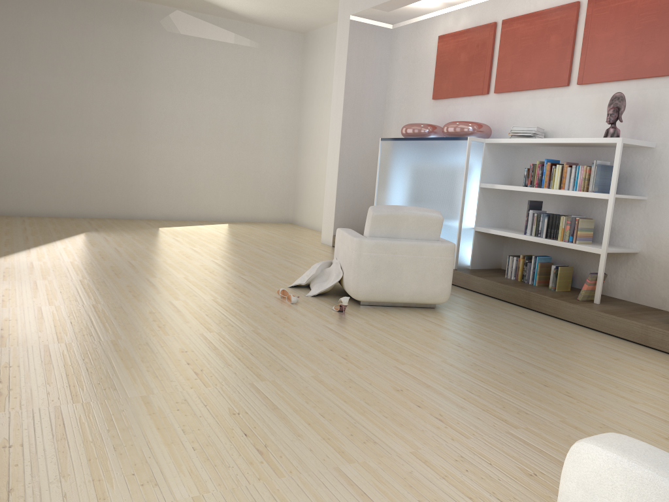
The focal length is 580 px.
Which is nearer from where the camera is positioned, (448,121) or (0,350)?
(0,350)

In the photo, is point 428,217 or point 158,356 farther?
point 428,217

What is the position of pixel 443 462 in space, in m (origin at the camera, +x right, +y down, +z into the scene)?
(0.43, 0.84, 2.31)

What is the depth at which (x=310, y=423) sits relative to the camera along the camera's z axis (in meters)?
2.56

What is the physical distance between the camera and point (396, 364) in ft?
11.3

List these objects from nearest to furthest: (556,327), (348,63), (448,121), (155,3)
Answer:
(556,327)
(448,121)
(348,63)
(155,3)

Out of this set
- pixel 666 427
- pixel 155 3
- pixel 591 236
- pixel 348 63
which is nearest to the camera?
pixel 666 427

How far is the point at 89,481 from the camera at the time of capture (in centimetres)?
198

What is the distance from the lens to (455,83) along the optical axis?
280 inches

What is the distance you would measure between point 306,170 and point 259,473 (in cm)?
901

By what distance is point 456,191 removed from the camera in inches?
242

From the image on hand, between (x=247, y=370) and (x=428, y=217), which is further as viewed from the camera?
(x=428, y=217)

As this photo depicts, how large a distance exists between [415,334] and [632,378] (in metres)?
1.39

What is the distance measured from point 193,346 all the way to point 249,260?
10.7ft

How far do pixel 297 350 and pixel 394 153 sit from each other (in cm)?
412

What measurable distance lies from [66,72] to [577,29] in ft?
24.5

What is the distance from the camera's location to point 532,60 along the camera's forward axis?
6.07m

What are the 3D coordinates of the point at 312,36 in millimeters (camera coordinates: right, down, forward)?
(-400, -3922, 10587)

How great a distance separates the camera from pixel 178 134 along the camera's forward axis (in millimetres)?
10096

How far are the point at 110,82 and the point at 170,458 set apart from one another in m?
8.62

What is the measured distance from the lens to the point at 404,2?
7.24 meters

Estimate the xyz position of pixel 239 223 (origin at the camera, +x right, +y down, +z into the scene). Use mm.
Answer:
(-1749, -511, 10657)

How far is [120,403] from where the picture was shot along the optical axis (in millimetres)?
2615
